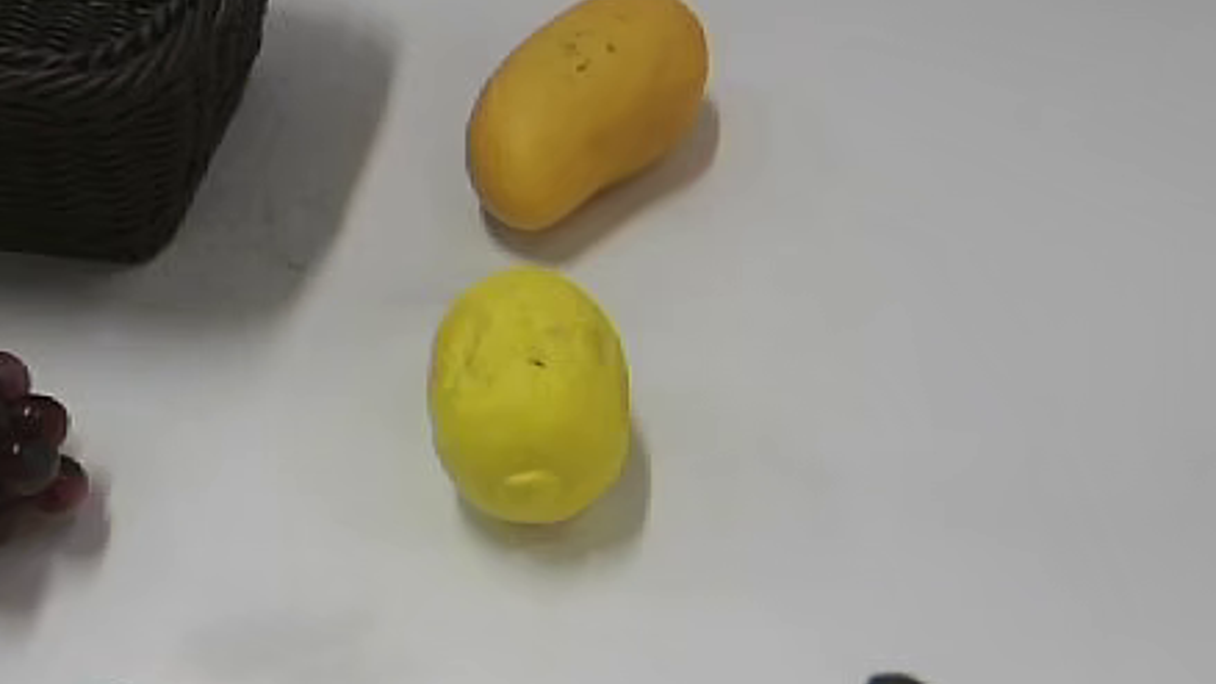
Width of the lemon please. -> 5.6 cm.
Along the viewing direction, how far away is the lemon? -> 36.9 cm.
